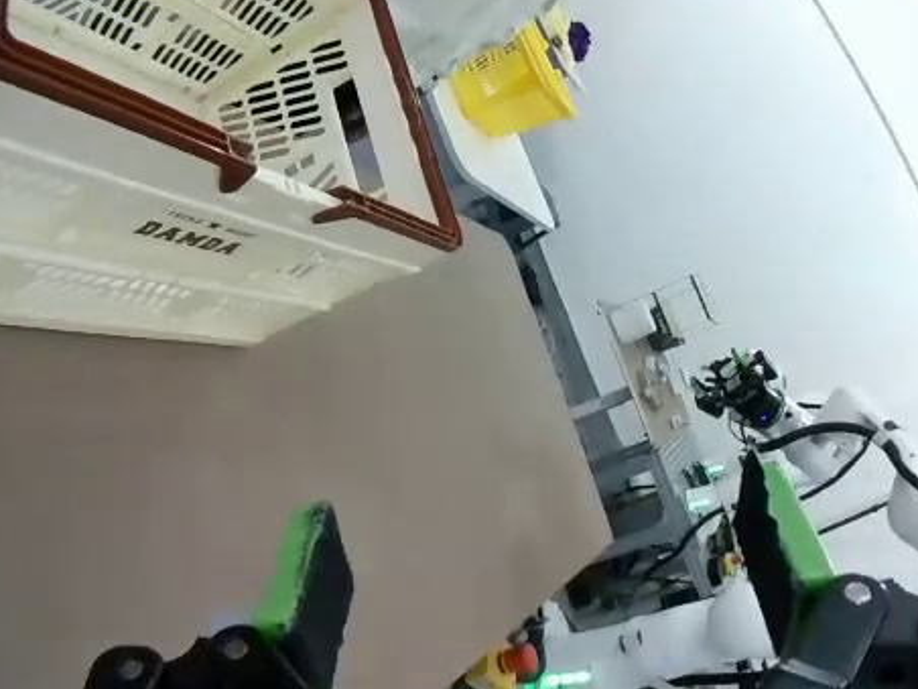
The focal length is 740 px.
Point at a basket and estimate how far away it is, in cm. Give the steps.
Pixel: (510, 90)
Opposite edges: (464, 111), (554, 68)
Apparent size = sqrt((554 - 464)**2 + (111 - 68)**2) = 100 px
Real size ~ 21.9 cm
Distance from the camera = focal length * real size / apparent size = 740 * 21.9 / 100 = 162.1 cm
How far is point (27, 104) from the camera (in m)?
0.215
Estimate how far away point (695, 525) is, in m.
2.485
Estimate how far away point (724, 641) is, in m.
0.935
